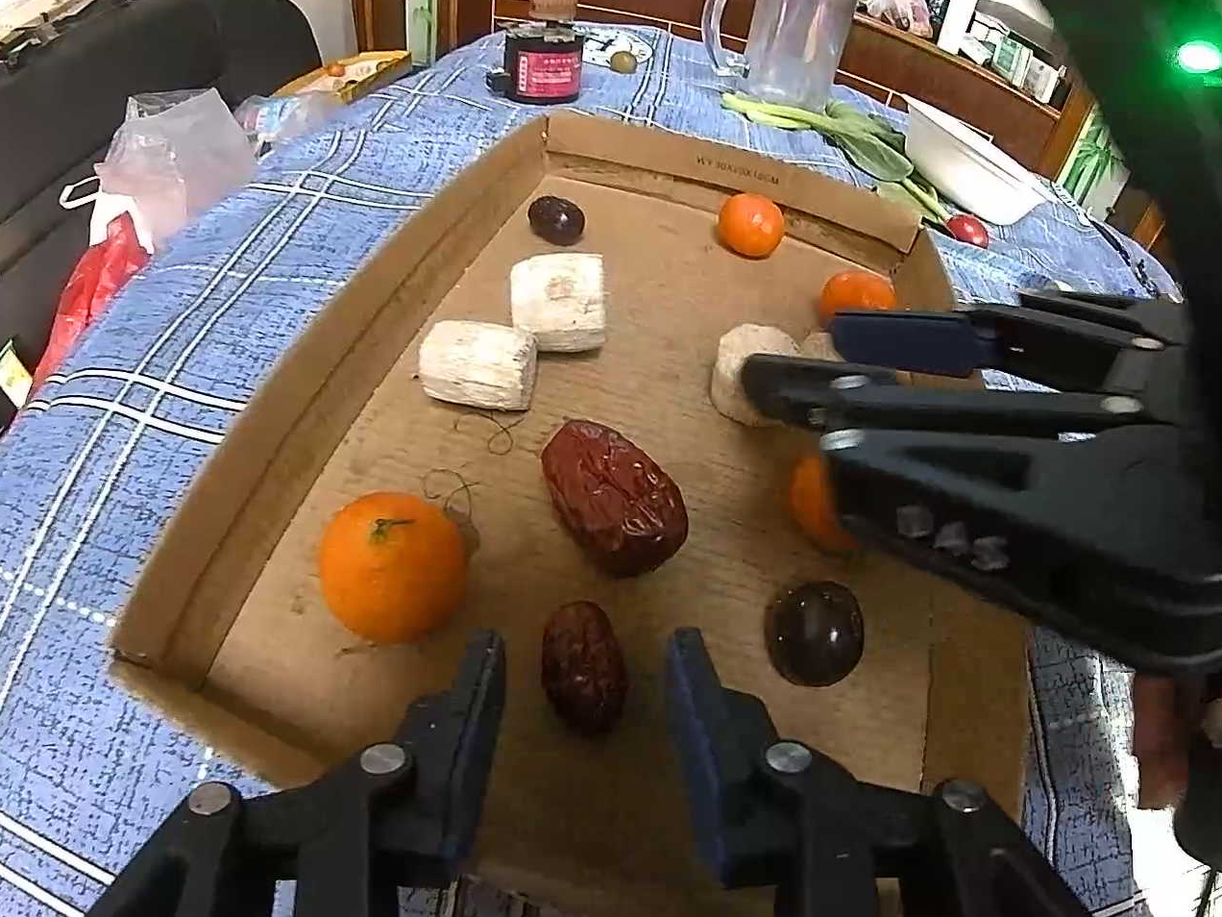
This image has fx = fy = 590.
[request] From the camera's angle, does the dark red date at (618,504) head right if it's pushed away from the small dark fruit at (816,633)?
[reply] no
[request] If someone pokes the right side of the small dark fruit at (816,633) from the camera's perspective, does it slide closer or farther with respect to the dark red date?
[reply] closer
